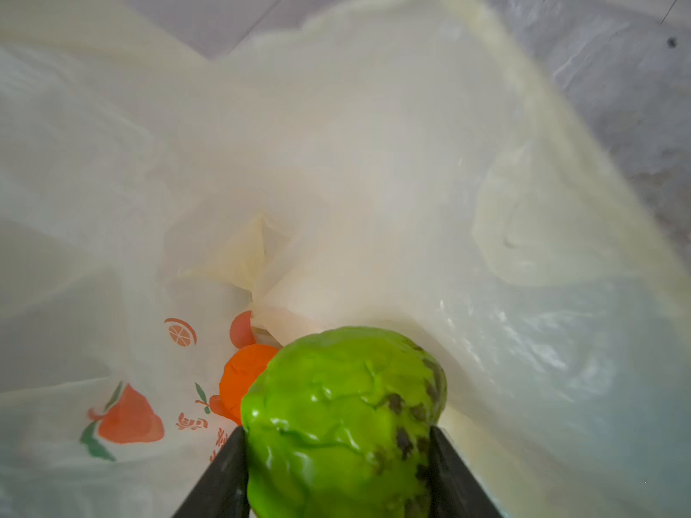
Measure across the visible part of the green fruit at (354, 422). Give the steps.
Actual span: about 5.4 cm
Endpoints: (242, 422), (437, 422)
Span in pixels = 437 - 242 = 195 px
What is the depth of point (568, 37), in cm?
33.6
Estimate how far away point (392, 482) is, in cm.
6.9
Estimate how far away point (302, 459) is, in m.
0.07
